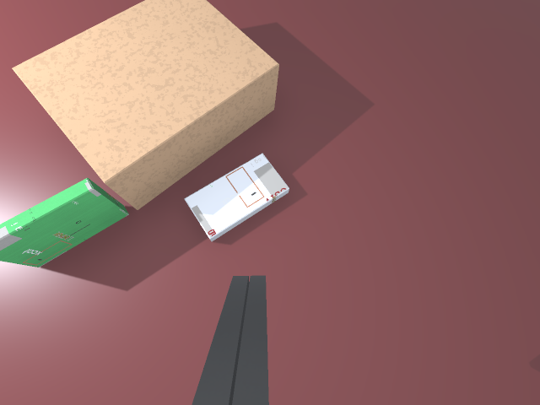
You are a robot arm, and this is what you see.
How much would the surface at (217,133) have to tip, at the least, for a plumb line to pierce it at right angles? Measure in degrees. Approximately 90°
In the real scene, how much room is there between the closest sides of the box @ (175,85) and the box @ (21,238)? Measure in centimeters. Approximately 0.6 cm
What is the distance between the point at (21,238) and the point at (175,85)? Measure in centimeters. Approximately 15.0 cm
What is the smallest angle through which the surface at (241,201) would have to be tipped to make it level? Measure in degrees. Approximately 0°
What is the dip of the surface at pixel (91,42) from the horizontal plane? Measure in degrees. Approximately 0°
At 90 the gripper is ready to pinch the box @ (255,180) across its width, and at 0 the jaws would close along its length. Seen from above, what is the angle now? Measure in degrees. Approximately 34°
